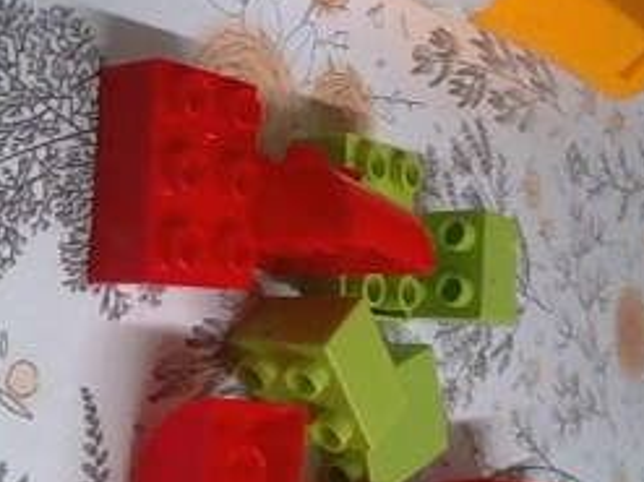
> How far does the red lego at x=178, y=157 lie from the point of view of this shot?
The camera is separated from the red lego at x=178, y=157 by 0.212 metres.
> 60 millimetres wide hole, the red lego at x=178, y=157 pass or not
yes
